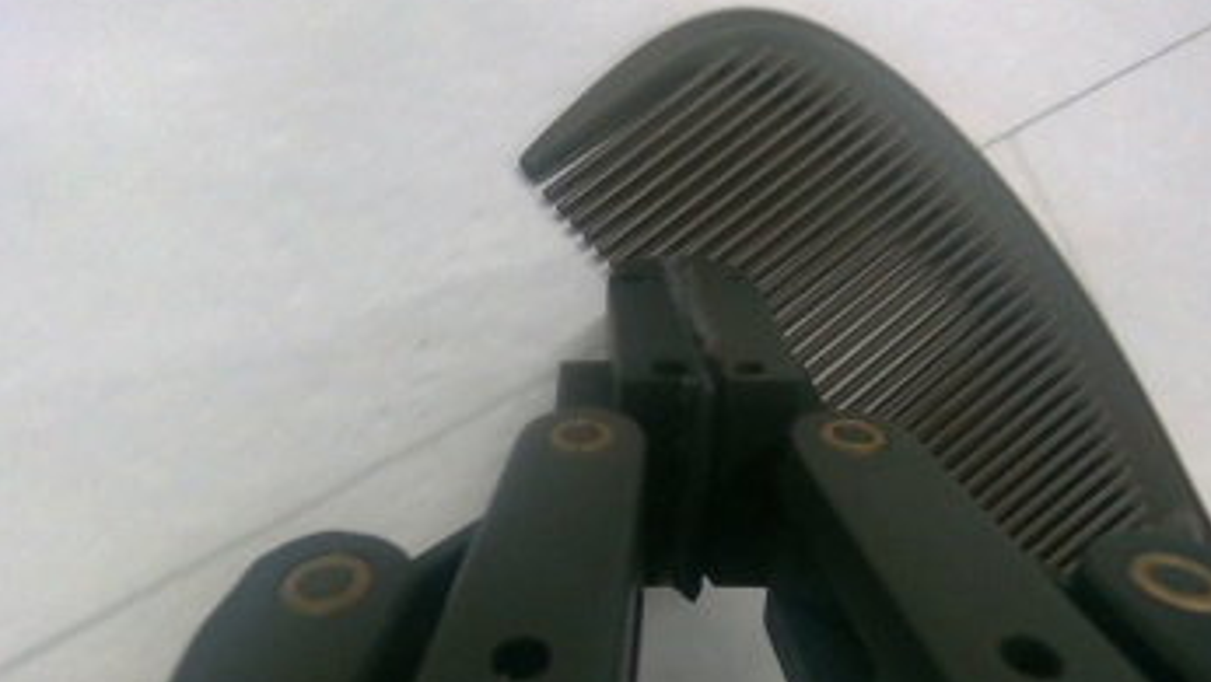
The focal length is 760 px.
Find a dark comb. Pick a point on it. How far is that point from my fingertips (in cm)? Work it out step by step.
Where the fingertips would meet: pixel (656, 362), depth ≈ 10.8 cm
Dark comb: pixel (754, 155), depth ≈ 10.4 cm
Ahead = object depth − fingertip depth = 10.4 − 10.8 = -0.4 cm
Right of the fingertips ≈ 1.3 cm
Down from the fingertips ≈ -2.8 cm
Distance = √(ahead² + right² + down²) = √((-0.4)² + 1.3² + (-2.8)²) = 3.1 cm
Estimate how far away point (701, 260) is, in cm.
10.3
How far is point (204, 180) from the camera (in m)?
0.10
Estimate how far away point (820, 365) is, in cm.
10.5
